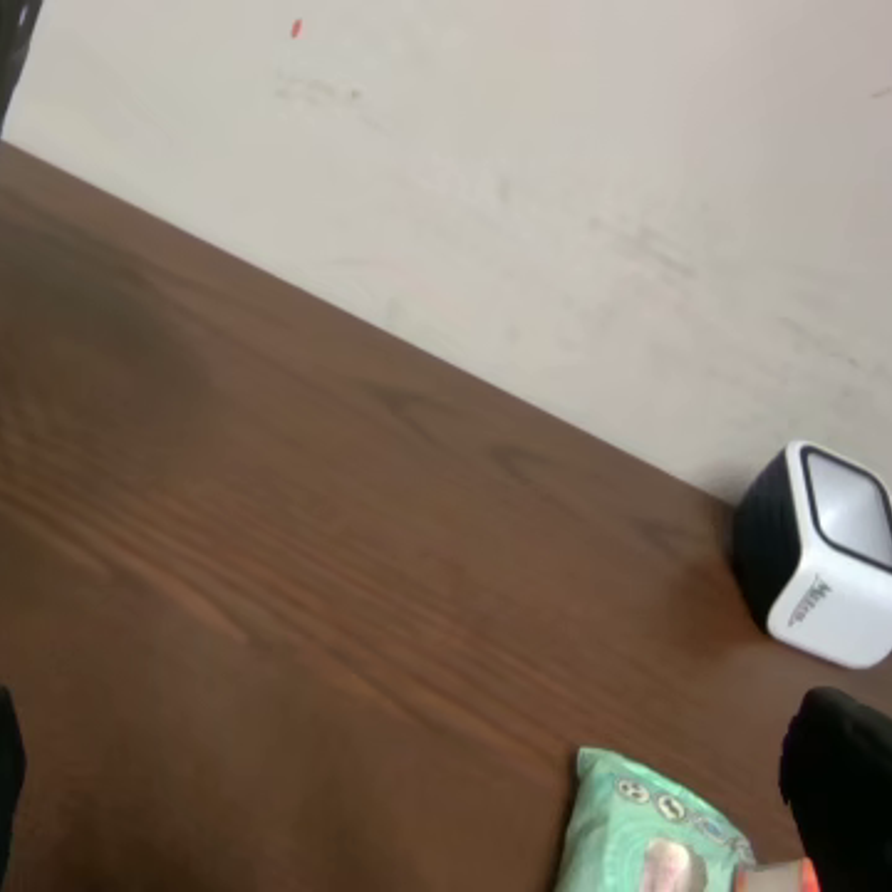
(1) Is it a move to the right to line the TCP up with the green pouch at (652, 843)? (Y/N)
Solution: Y
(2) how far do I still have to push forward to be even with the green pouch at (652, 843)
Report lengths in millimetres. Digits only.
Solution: 122
